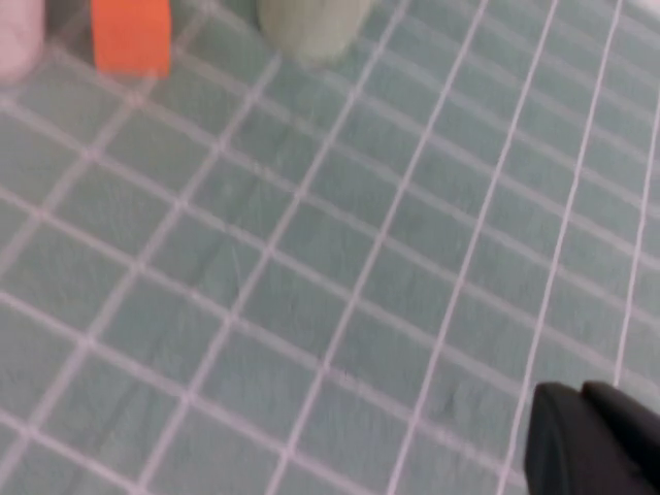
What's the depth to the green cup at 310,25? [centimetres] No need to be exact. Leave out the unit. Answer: 35
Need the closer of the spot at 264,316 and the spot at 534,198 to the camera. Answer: spot at 264,316
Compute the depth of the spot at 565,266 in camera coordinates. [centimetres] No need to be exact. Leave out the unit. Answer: 36
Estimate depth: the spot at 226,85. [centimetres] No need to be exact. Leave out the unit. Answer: 35
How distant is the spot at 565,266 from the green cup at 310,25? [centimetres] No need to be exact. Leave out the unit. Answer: 20
